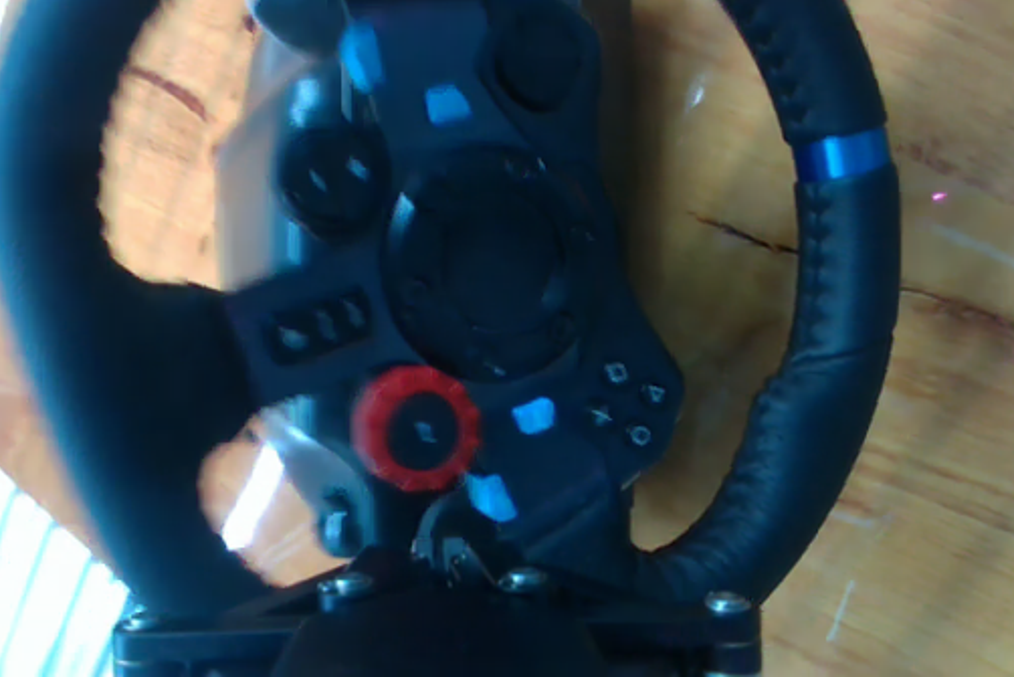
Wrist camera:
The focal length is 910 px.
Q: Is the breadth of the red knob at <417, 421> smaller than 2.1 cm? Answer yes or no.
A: No.
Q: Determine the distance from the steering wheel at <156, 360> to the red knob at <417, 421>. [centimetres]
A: 7.3 cm.
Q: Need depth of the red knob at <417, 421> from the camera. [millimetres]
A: 256 mm.
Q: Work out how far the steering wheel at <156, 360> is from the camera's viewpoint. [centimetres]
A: 22.4 cm.
